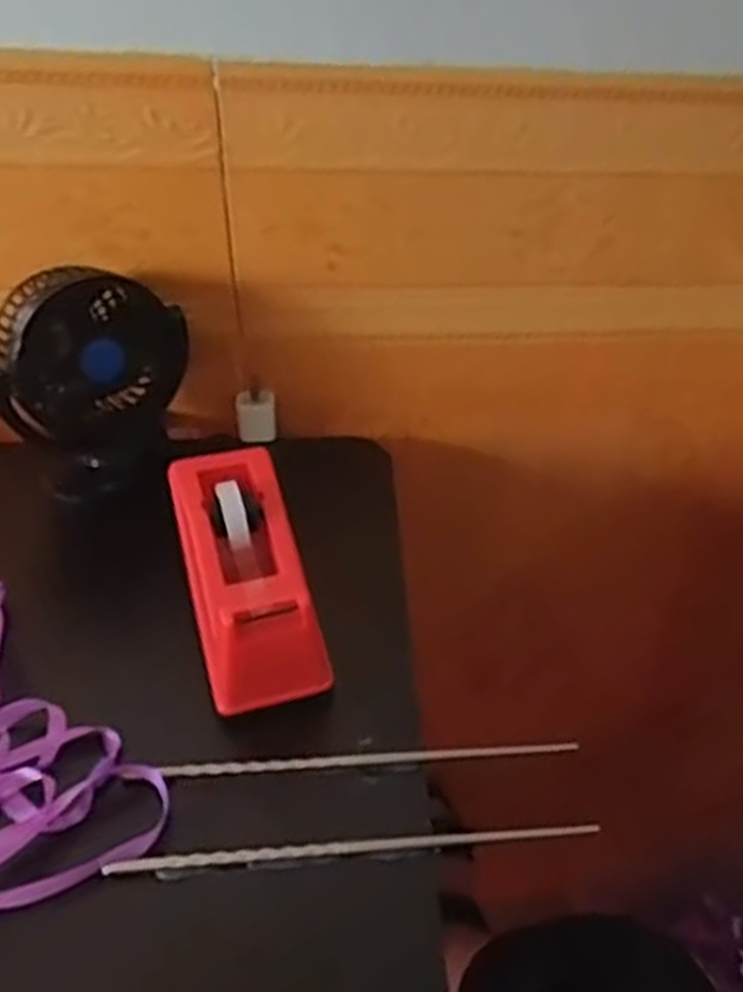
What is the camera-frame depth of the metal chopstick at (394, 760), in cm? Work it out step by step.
Edge pixels: (161, 773), (579, 746)
Real span parallel to the image plane: about 20.9 cm
Apparent span = sqrt((579 - 161)^2 + (773 - 746)^2) = 419 px
Focal length: about 940 px
Depth = focal length * real span / apparent span = 940 * 20.9 / 419 = 46.9 cm
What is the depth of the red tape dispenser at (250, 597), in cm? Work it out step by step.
Edge pixels: (214, 454), (277, 704)
Real span parallel to the image plane: about 14.3 cm
Apparent span = sqrt((277 - 214)^2 + (704 - 454)^2) = 258 px
Depth = focal length * real span / apparent span = 940 * 14.3 / 258 = 52.1 cm
